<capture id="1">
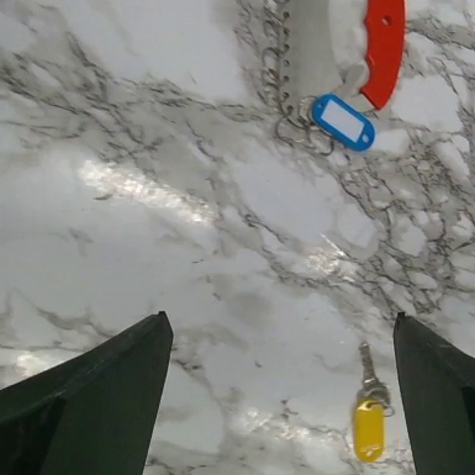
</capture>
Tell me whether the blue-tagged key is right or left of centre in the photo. right
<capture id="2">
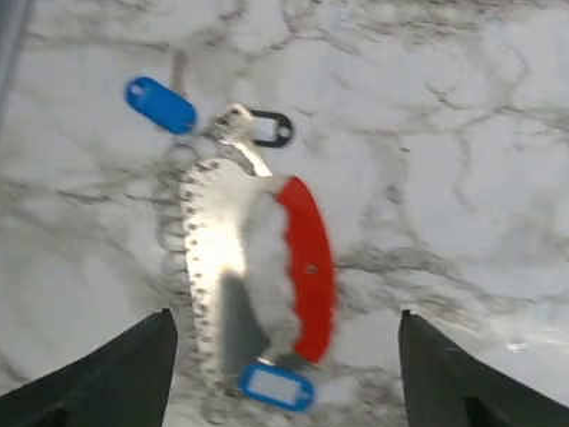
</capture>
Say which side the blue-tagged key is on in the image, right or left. left
